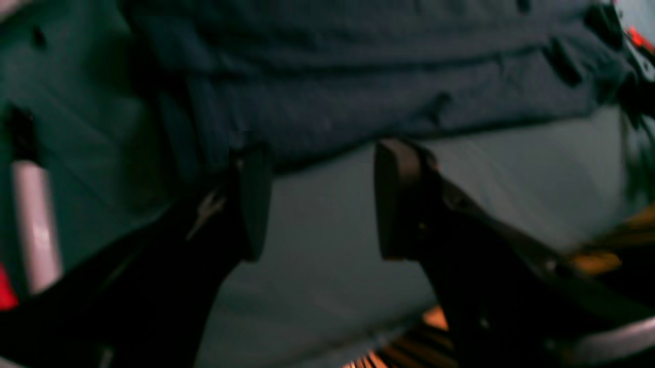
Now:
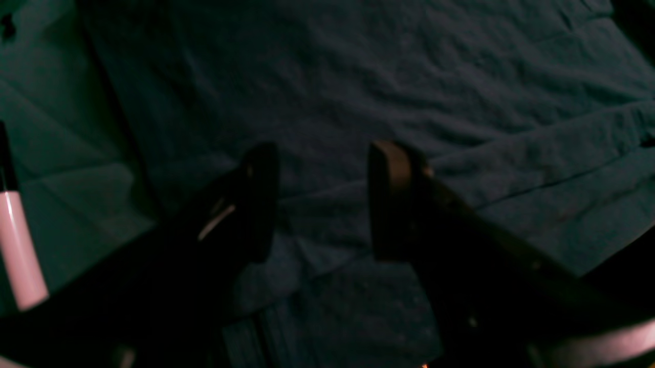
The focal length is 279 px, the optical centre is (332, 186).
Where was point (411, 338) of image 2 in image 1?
[359, 311]
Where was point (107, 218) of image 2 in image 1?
[111, 190]
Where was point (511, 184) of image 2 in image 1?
hidden
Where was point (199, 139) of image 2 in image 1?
[193, 136]
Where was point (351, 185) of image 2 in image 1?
[312, 179]
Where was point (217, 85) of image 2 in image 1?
[211, 99]
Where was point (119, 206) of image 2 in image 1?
[123, 182]
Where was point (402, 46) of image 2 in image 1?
[356, 81]
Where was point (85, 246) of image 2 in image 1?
[90, 210]
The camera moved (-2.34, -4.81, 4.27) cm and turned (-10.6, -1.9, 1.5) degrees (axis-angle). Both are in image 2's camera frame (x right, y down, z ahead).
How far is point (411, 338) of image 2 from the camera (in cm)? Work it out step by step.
In image 1: (359, 311)
Lens distortion: small
Corrected for the turn = (359, 311) rotated by (10.6, 1.9, -1.5) degrees = (369, 253)
Shift in y = 253 − 338 = -85 px
Pixels from centre = 253 − 186 = 67 px
Depth = (focal length × move down − pixels from centre × move ahead) ÷ shift = (279 × (-4.81) − 67 × 4.27) ÷ (-85) = (-1341.99 − 286.09) ÷ (-85) = -1628.08 ÷ (-85) = 19.2 cm
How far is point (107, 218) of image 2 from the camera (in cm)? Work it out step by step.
In image 1: (111, 190)
Lens distortion: small
Corrected for the turn = (111, 190) rotated by (10.6, 1.9, -1.5) degrees = (123, 144)
Shift in y = 144 − 218 = -74 px
Pixels from centre = 144 − 186 = -42 px
Depth = (focal length × move down − pixels from centre × move ahead) ÷ shift = (279 × (-4.81) − (-42) × 4.27) ÷ (-74) = (-1341.99 − (-179.34)) ÷ (-74) = -1162.65 ÷ (-74) = 15.7 cm
